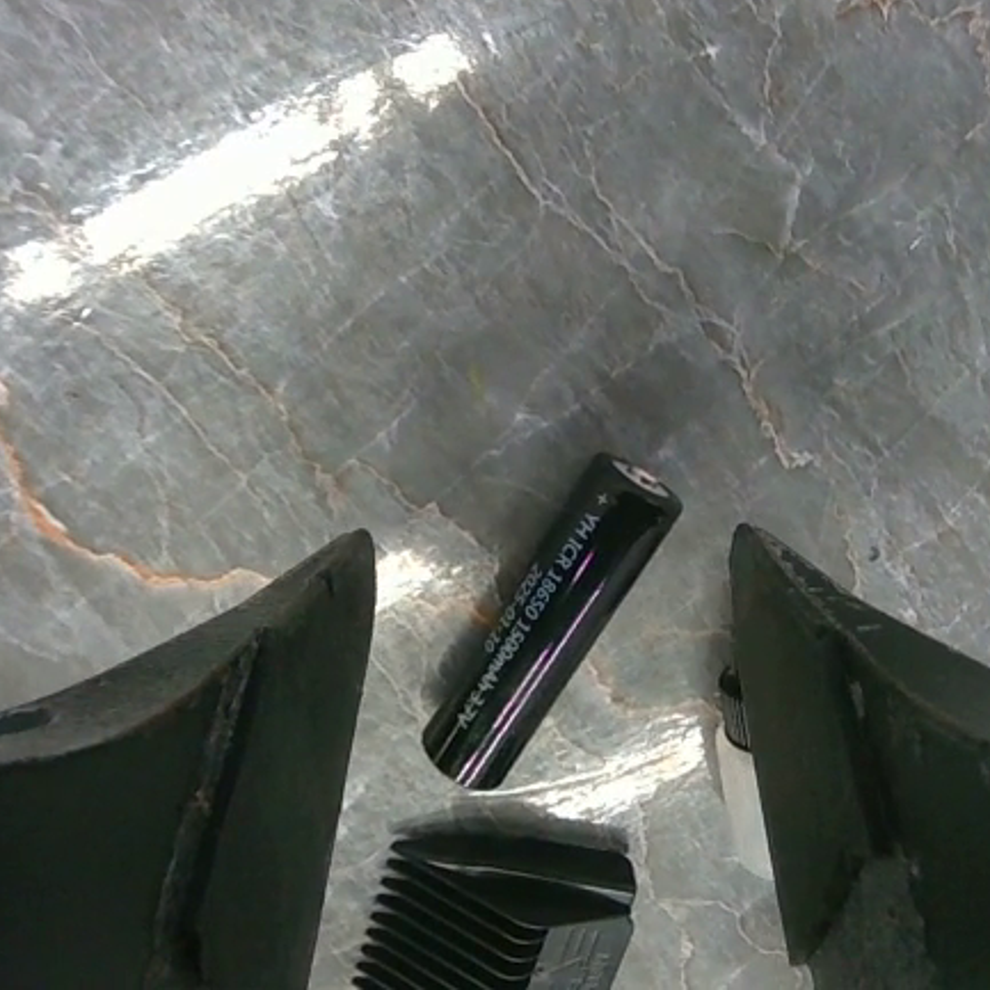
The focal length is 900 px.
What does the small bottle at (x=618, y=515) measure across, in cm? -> 1.7 centimeters
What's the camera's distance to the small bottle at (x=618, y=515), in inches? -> 6.1 inches
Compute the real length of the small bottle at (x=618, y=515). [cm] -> 6.7 centimeters
